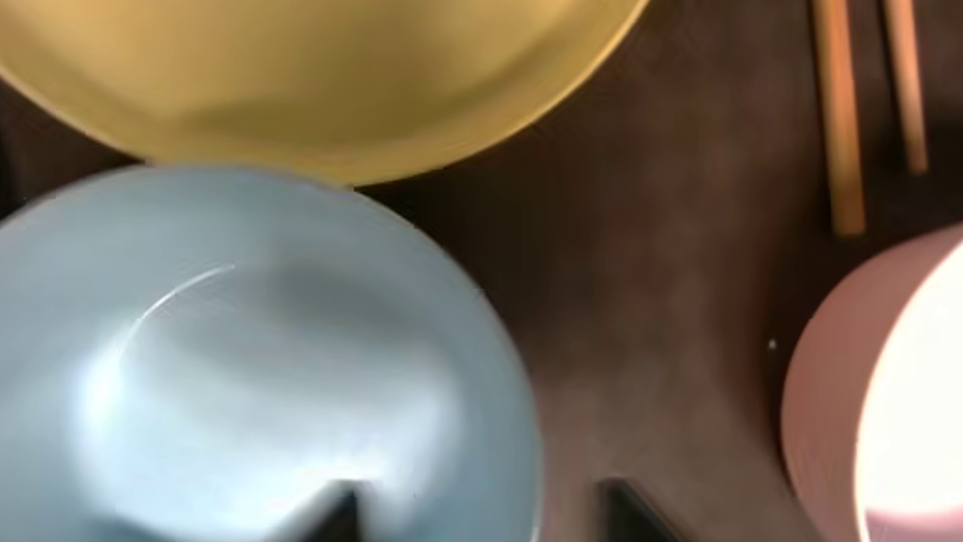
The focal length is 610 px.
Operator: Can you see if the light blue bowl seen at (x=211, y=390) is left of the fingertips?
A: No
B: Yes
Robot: B
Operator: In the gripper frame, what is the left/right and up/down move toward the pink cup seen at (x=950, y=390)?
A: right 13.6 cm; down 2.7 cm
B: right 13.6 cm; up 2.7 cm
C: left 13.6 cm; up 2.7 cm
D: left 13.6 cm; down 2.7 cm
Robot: A
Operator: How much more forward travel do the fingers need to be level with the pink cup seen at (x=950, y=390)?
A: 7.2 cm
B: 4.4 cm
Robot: A
